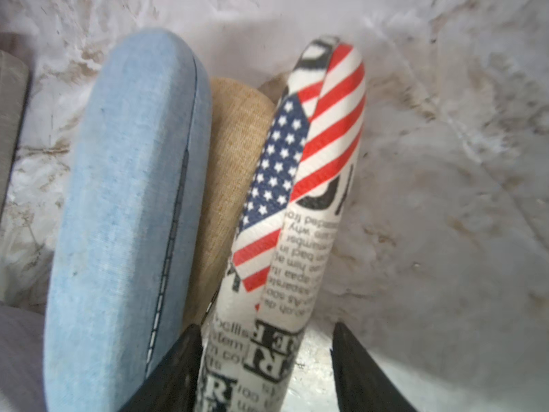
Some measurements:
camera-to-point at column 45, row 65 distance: 19.1 cm
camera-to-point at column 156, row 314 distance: 8.0 cm
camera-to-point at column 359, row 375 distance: 7.1 cm
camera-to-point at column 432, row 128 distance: 11.1 cm
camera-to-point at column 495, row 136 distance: 10.4 cm
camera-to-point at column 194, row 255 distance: 10.2 cm
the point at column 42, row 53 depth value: 19.2 cm
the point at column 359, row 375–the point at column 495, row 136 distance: 10.9 cm
